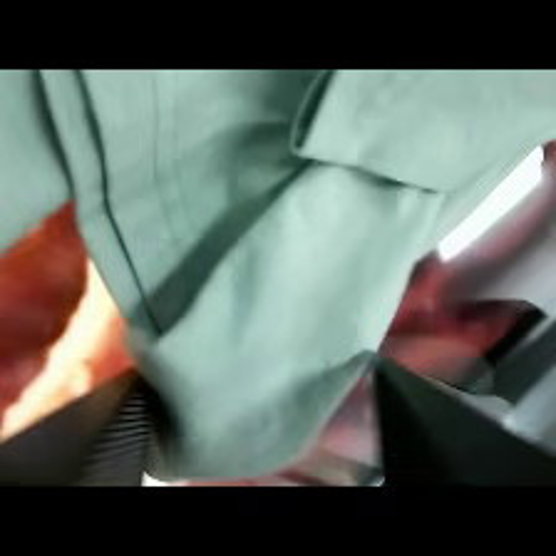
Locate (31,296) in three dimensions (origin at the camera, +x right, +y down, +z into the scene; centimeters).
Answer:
(-5.3, 0.2, 13.9)

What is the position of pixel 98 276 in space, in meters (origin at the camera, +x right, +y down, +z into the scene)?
(-0.040, -0.003, 0.147)

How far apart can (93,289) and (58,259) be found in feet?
0.040

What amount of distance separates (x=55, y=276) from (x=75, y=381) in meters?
0.030

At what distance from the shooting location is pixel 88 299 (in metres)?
0.148

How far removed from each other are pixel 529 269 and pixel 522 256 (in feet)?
0.035

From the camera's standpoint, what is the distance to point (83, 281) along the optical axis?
0.146 metres

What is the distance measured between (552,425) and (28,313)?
11.80 inches

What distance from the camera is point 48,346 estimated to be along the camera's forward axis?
0.147m

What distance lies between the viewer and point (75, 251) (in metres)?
0.142

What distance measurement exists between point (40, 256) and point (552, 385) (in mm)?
281

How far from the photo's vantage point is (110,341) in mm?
156

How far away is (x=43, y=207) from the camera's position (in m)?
0.130

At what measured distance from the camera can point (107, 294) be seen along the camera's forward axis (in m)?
0.150

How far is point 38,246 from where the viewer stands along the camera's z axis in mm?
136

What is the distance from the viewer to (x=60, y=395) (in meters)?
0.153

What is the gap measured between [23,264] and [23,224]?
0.011 metres

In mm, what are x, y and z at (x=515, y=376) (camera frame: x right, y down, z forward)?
(126, 43, 293)
